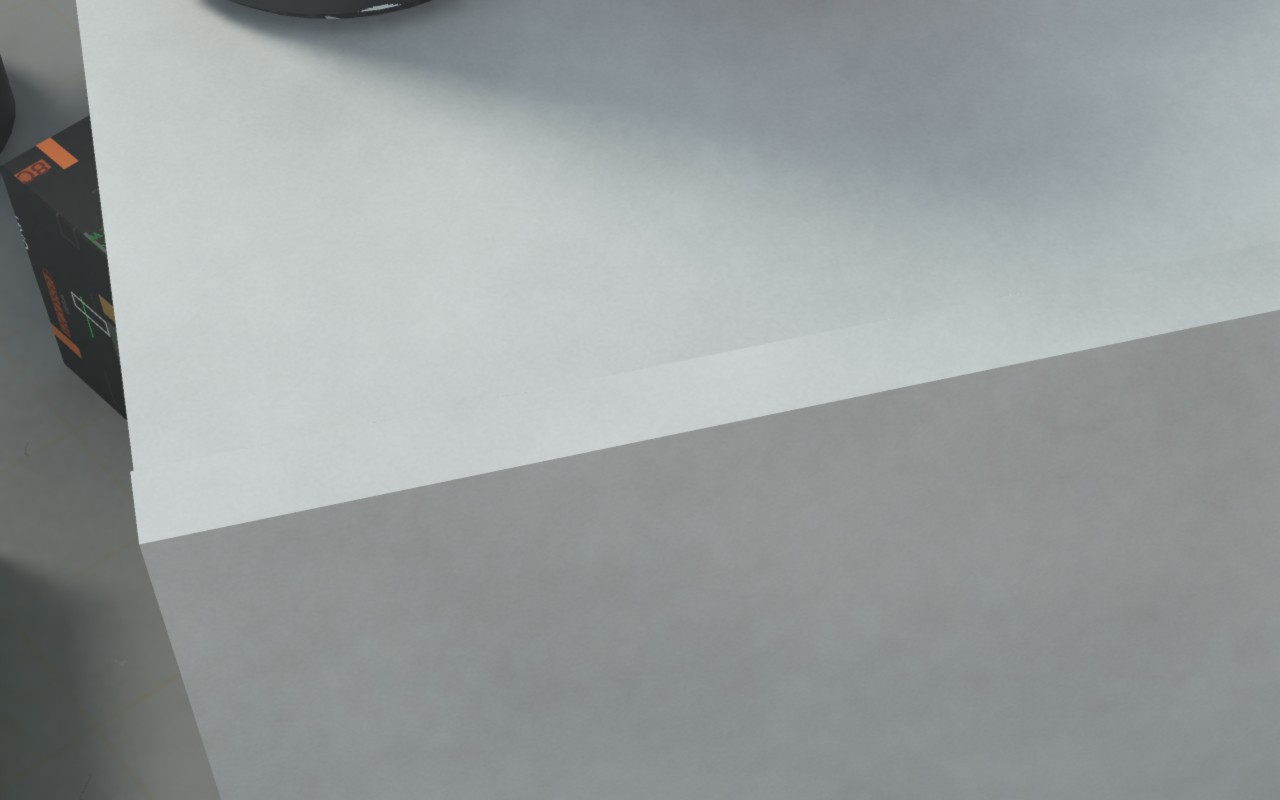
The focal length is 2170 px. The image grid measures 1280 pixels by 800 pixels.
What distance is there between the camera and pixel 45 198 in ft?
2.220

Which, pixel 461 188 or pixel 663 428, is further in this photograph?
pixel 461 188

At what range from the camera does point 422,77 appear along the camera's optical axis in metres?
0.417

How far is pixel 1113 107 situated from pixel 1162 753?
153mm

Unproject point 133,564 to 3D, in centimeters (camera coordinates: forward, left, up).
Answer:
(69.9, 16.4, -5.3)

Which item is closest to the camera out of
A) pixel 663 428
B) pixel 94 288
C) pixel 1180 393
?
pixel 663 428

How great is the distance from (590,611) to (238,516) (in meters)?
0.071

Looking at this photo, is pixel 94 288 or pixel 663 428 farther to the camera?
pixel 94 288

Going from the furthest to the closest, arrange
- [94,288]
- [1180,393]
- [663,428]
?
[94,288] → [1180,393] → [663,428]

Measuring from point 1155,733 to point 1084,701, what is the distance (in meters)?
0.028

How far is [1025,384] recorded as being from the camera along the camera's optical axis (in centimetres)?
36.8

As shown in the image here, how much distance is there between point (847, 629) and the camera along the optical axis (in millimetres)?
410

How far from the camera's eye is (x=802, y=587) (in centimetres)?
39.6

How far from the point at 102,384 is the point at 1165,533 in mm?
431

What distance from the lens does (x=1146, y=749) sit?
474mm

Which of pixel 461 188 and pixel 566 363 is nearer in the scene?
pixel 566 363

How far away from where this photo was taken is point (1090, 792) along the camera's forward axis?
48.2cm

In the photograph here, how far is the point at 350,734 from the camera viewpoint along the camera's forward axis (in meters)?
0.395

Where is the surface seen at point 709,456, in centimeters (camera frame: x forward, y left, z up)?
(36.2, -1.2, -0.9)

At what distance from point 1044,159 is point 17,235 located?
0.507 m

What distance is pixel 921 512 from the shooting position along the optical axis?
15.29 inches

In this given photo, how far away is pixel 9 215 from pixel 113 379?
121 mm

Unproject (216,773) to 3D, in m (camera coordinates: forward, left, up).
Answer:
(0.394, 0.077, -0.068)
